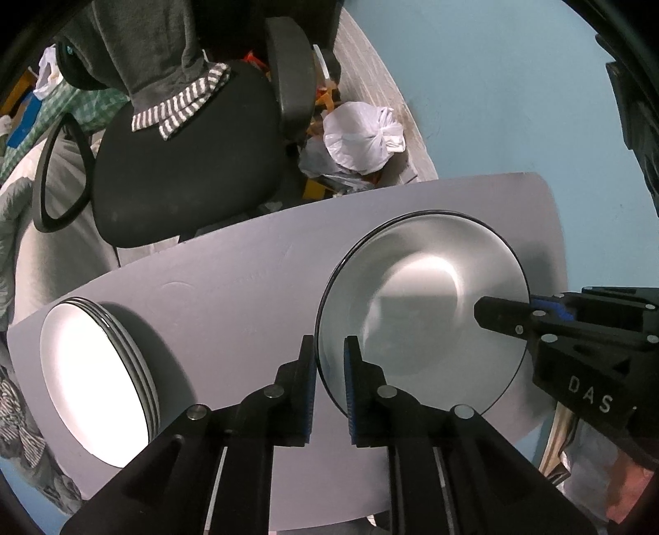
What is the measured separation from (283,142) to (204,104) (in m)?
0.192

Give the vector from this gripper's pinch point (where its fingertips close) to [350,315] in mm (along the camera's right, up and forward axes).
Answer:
(13, 14, 11)

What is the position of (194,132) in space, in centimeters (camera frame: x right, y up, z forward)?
(-24.8, 27.2, 36.6)

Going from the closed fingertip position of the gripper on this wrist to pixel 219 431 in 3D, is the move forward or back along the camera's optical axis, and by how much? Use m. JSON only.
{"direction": "back", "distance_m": 0.069}

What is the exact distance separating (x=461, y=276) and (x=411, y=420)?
110 mm

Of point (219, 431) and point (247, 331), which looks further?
point (247, 331)

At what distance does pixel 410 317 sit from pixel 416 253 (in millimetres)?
41

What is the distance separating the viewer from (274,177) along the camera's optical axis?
40.8 centimetres

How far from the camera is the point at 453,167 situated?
0.422m

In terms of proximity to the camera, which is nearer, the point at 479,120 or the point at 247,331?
the point at 247,331

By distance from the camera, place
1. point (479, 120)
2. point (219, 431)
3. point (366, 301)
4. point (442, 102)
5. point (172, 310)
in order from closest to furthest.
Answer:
point (219, 431)
point (366, 301)
point (172, 310)
point (479, 120)
point (442, 102)

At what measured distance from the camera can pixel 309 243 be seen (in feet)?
0.640

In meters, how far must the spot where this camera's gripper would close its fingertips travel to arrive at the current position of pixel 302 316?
0.069

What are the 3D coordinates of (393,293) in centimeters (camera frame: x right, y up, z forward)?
(3.9, -0.9, 15.0)

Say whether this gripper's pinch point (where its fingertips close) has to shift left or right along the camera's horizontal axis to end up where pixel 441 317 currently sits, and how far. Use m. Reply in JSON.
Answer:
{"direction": "right", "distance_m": 0.073}

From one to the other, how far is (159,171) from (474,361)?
0.524 metres

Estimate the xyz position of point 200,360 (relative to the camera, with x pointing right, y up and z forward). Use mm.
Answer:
(-105, -67, 184)

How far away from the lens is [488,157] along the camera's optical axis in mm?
323

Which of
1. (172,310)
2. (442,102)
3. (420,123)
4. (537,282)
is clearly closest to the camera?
(172,310)

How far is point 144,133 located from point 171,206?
193 mm

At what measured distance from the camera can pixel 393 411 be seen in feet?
0.218

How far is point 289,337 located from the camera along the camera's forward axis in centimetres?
19.5

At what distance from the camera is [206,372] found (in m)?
0.185

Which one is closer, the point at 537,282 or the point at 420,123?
the point at 537,282

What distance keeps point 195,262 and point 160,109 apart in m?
0.417

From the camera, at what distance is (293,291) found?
19.4 cm

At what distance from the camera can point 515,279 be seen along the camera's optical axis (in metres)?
0.117
